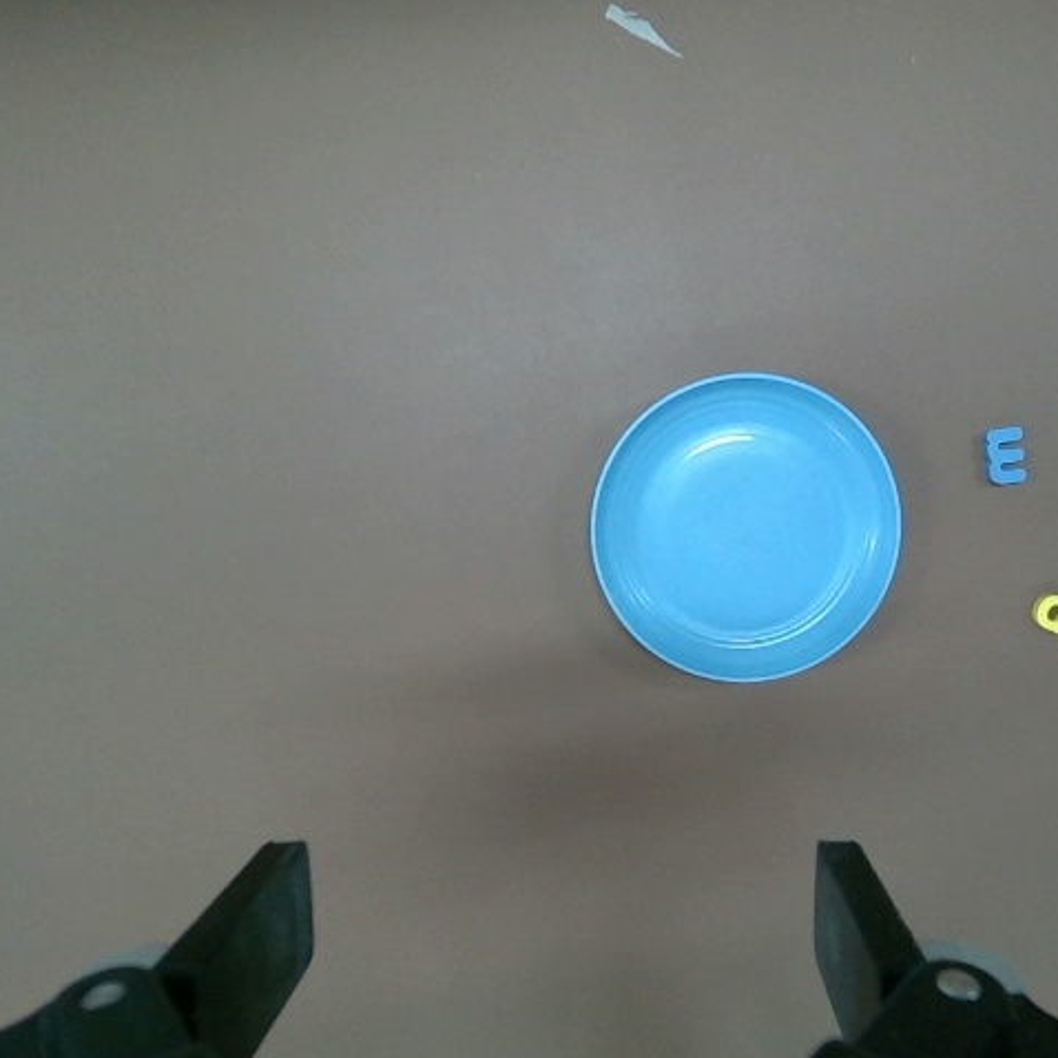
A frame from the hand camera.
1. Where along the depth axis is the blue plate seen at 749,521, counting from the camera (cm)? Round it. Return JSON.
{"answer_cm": 56}
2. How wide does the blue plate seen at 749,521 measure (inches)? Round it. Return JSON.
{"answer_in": 8}
